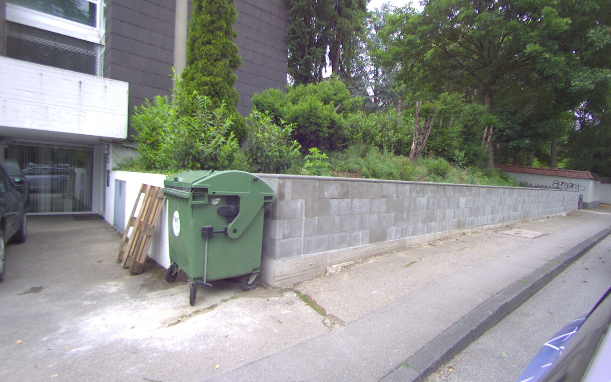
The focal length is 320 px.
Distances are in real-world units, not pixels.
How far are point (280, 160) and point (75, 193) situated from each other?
7499 mm

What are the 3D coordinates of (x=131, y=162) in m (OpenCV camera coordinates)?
(-4.04, -0.56, 7.52)

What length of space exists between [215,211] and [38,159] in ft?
27.7

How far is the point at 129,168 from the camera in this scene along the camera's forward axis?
7.02m

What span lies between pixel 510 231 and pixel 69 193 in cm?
1264

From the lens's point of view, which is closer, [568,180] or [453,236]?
[453,236]

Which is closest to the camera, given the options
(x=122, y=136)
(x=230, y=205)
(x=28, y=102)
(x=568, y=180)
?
(x=230, y=205)

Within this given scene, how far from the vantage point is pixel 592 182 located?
63.7 ft

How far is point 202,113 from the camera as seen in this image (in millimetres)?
5297

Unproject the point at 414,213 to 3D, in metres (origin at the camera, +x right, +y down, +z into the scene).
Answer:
(2.22, 0.48, 6.21)

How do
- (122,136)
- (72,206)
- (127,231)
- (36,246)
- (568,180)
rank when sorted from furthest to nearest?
1. (568,180)
2. (72,206)
3. (122,136)
4. (36,246)
5. (127,231)

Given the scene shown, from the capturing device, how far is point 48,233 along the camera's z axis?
6.65m

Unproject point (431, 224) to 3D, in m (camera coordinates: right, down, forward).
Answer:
(2.76, 0.77, 6.72)

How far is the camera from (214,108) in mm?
5509

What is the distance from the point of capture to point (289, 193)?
416 cm

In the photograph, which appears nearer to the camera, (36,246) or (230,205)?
(230,205)

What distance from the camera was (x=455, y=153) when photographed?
1415cm

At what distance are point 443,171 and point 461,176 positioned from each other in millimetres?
2020

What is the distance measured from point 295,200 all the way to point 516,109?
61.3 feet

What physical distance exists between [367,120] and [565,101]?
45.0 ft

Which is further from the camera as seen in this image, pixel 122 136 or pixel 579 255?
pixel 122 136

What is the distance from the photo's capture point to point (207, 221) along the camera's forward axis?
11.4ft

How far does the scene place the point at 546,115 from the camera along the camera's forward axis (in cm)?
1773
